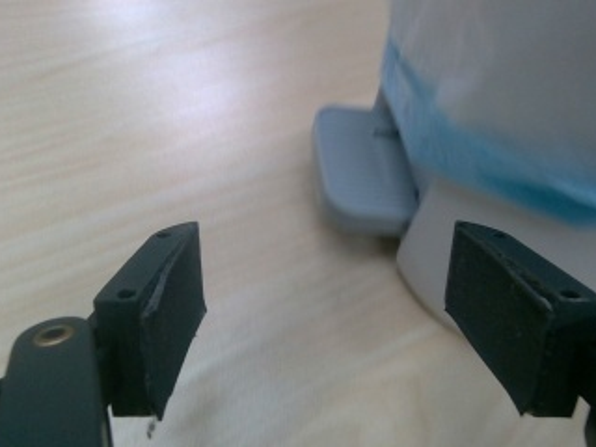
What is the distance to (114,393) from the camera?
0.07 metres

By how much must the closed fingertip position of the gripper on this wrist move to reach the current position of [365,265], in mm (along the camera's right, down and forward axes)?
(24, 11, 69)

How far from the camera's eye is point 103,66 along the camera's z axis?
0.24 m

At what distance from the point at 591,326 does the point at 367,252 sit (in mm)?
121

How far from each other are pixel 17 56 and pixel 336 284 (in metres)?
0.23

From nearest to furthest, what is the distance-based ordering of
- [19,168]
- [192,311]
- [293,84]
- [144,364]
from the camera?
[144,364] → [192,311] → [19,168] → [293,84]

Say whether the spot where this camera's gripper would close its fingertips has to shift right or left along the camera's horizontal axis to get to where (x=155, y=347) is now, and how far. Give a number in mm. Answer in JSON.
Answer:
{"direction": "left", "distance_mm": 31}

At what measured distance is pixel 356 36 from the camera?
30.8cm

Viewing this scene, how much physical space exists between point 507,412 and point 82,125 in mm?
233

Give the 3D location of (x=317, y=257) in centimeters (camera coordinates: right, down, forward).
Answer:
(0.9, 1.5, 18.1)

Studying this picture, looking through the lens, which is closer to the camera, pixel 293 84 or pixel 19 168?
pixel 19 168

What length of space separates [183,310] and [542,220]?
10.5 centimetres

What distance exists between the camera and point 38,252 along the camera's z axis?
15.9 cm

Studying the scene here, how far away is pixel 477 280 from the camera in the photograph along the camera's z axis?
88 millimetres

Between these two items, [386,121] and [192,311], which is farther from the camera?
[386,121]

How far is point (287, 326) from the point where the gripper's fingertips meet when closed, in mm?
57

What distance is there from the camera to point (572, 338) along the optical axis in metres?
0.07

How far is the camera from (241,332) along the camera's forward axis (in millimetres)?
154

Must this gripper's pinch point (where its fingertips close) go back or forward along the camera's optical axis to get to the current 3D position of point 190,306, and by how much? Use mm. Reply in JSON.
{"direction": "back", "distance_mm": 23}

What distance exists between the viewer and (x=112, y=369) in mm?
68

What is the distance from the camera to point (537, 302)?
71 mm

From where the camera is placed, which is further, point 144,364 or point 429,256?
point 429,256

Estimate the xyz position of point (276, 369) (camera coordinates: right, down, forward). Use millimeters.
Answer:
(-8, 54, 148)

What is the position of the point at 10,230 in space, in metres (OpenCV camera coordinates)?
(-0.119, 0.003, 0.163)

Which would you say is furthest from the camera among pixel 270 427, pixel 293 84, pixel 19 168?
pixel 293 84

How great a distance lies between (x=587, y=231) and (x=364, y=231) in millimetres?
78

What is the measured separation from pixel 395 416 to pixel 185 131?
0.17 metres
